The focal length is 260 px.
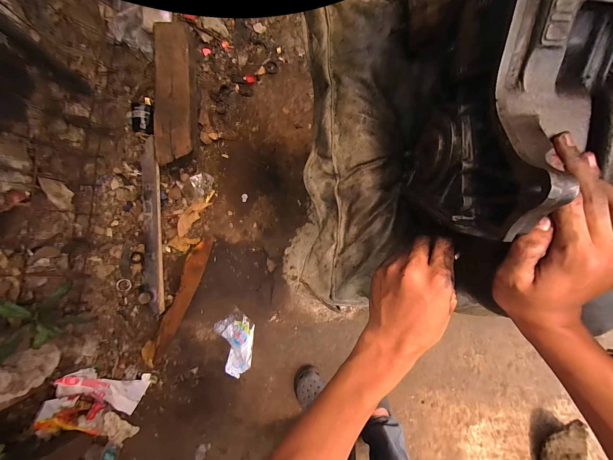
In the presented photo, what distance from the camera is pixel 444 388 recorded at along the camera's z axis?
867 millimetres

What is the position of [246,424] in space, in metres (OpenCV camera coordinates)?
(-0.196, 0.637, 0.852)

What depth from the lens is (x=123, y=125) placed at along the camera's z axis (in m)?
0.851

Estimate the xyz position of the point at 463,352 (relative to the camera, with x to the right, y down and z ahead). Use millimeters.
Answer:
(534, 416, 881)

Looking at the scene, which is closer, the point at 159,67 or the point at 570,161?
the point at 570,161

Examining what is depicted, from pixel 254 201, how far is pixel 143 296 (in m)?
0.452

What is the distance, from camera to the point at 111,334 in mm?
827

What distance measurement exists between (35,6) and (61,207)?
0.528m

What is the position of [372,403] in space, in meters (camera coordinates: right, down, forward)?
(0.060, 0.158, 0.237)

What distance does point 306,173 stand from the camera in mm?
420

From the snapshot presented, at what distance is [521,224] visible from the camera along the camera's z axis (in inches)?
7.15

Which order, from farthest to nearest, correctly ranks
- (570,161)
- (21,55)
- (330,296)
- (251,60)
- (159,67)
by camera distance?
(251,60) → (159,67) → (21,55) → (330,296) → (570,161)

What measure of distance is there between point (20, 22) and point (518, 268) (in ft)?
3.415

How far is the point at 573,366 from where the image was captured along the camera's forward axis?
20.4 centimetres

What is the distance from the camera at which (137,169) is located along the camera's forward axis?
0.867m

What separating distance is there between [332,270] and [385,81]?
28.0 centimetres

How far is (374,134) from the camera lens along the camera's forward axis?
373 millimetres

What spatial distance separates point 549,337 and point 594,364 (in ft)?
0.094

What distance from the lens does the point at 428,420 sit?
85.6 cm

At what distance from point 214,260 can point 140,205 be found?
0.298 m

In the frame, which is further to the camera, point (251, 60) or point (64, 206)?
point (251, 60)

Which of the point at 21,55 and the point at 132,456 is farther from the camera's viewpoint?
the point at 132,456

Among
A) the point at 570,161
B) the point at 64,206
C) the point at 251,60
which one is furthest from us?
the point at 251,60
